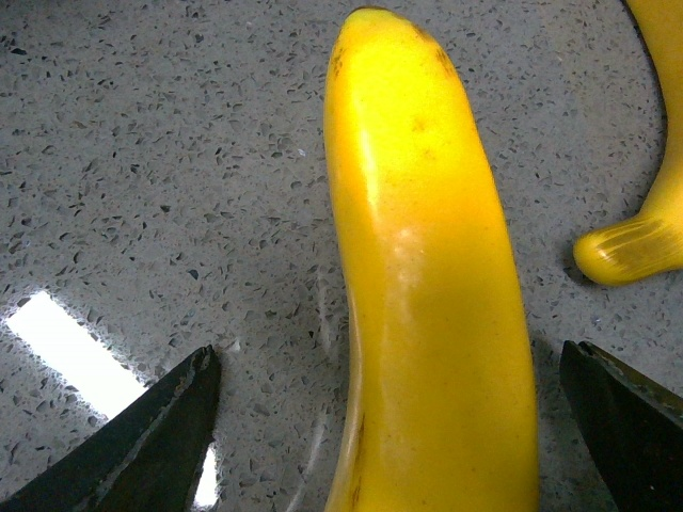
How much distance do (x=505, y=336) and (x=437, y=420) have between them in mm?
21

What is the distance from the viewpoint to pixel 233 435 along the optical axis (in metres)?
0.102

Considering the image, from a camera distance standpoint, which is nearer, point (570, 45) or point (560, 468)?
point (560, 468)

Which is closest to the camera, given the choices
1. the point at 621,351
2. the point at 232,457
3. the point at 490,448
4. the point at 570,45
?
the point at 490,448

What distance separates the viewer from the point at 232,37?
5.09 inches

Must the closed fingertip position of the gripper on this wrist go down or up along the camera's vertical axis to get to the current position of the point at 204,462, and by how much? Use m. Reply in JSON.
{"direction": "down", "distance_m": 0.025}

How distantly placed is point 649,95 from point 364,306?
0.151m

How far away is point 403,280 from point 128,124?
8.9 cm

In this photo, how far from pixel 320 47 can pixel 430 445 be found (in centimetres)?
11.9

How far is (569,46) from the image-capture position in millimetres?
156

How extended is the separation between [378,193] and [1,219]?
0.306 ft

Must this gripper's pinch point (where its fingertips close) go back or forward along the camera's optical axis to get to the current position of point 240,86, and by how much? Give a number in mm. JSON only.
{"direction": "forward", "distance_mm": 25}

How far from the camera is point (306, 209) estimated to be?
12.0 cm

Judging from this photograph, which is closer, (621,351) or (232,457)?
(232,457)

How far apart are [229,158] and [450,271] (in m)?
0.071

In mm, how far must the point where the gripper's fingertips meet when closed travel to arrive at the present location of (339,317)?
18

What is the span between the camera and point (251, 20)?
0.433ft

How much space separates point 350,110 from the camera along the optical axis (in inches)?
3.62

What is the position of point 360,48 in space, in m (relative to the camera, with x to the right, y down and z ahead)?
(0.004, -0.049, 0.097)

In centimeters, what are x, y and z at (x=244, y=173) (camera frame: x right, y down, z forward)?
(-2.7, -2.5, 11.9)

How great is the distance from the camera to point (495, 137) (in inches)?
5.48

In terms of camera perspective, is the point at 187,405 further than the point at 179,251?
No

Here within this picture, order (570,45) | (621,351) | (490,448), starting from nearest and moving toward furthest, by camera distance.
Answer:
(490,448)
(621,351)
(570,45)

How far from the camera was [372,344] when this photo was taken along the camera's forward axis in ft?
0.263

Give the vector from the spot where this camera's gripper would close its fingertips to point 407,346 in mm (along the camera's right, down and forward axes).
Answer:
(4, -7, -22)

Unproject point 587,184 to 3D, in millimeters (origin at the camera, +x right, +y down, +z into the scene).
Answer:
(82, -26, 141)

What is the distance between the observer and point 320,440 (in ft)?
0.348
